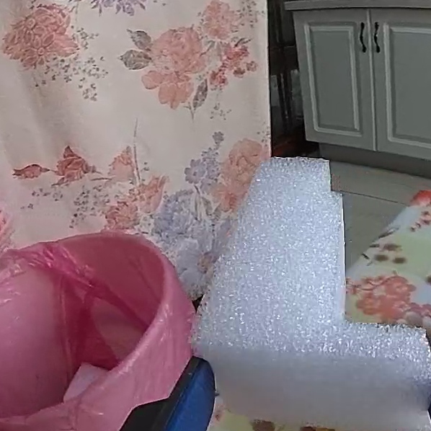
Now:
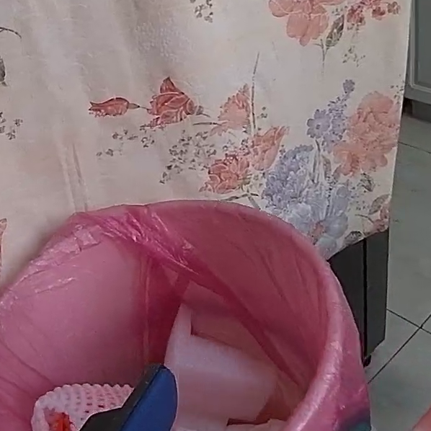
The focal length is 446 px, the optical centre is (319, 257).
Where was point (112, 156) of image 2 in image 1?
[31, 209]
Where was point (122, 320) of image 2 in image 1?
[47, 332]
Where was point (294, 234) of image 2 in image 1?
[155, 249]
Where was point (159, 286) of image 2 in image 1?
[73, 303]
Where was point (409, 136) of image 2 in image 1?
hidden
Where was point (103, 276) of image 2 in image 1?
[30, 297]
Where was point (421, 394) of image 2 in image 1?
hidden
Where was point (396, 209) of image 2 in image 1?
hidden
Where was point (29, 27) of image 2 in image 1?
out of view
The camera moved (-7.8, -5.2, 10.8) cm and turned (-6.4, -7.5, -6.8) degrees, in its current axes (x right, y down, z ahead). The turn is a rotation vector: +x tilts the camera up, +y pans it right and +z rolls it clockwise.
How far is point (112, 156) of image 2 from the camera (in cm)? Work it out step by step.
Same point in image 1: (31, 209)
Lens distortion: too large to triangulate
Depth ≈ 34.3 cm
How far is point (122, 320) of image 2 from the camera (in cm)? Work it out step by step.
Same point in image 1: (47, 332)
Lens distortion: too large to triangulate
Depth ≈ 34.7 cm
